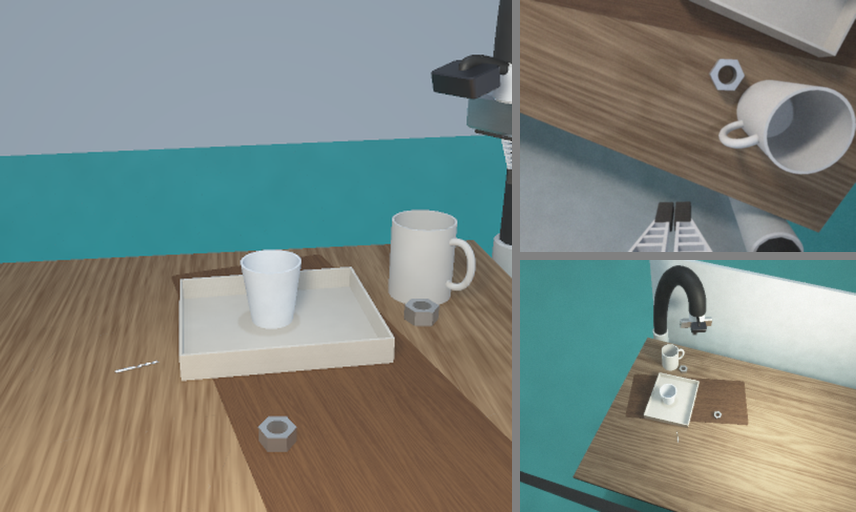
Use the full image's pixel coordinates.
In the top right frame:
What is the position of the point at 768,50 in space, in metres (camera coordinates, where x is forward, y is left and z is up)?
(0.283, -0.109, 0.102)

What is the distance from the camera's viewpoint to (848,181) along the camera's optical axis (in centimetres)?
33.7

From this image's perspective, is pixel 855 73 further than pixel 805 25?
Yes

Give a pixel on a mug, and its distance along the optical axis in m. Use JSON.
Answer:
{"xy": [795, 124], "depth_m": 0.295}

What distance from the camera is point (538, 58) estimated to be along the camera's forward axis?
284 millimetres

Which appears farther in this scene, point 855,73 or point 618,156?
point 618,156

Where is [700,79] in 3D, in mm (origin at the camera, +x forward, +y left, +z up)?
(293, -17, 64)

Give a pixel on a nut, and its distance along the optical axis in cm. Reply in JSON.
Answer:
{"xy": [736, 74], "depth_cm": 27.6}

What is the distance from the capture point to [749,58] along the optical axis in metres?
0.287

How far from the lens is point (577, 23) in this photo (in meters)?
0.273

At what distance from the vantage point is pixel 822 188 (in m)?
0.340

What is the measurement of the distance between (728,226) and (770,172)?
27.0 centimetres

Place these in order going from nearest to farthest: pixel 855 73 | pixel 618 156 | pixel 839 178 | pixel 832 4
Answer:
pixel 832 4
pixel 855 73
pixel 839 178
pixel 618 156

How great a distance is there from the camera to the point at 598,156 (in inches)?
22.52

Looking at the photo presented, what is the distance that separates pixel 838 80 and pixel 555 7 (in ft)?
1.275

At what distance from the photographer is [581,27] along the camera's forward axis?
27.5cm

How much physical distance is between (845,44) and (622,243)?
451 millimetres

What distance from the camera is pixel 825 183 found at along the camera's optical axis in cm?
33.8

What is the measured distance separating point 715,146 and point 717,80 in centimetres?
10.0
